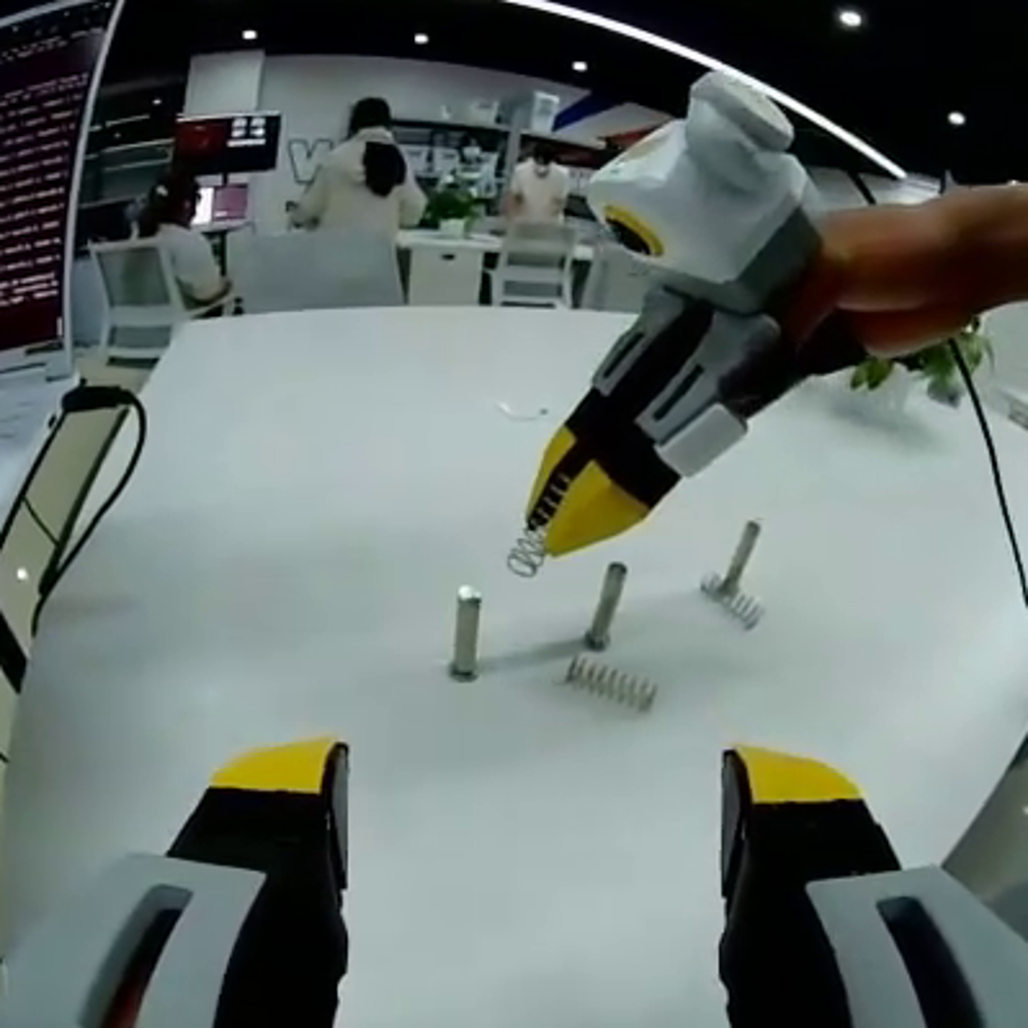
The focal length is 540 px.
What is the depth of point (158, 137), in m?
3.458
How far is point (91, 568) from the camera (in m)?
0.292
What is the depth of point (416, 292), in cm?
278.5
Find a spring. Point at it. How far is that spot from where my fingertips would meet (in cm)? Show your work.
Where the fingertips would meet: pixel (560, 759), depth ≈ 11.6 cm
Spring: pixel (637, 691), depth ≈ 29.1 cm
Forward = object depth − fingertip depth = 29.1 − 11.6 = 17.5 cm
Right of the fingertips ≈ 4.9 cm
Down from the fingertips ≈ 4.7 cm
Distance = √(forward² + right² + down²) = √(17.5² + 4.9² + 4.7²) = 18.8 cm
